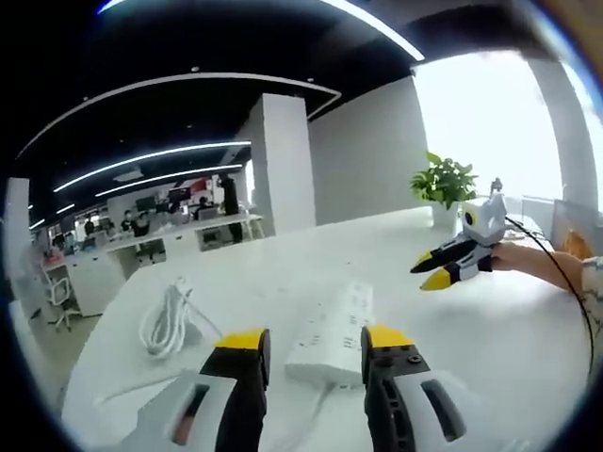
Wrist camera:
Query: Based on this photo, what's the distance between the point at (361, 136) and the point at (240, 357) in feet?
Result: About 10.6 feet.
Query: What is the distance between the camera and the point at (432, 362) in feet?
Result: About 0.5 feet.
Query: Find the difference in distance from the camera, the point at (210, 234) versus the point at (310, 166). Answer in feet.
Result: About 1.4 feet.
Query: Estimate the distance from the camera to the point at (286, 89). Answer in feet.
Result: About 7.9 feet.
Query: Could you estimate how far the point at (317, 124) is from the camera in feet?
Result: About 11.4 feet.
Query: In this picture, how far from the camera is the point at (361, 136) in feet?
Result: About 9.0 feet.
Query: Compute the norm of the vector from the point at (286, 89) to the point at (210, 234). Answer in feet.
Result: About 9.1 feet.
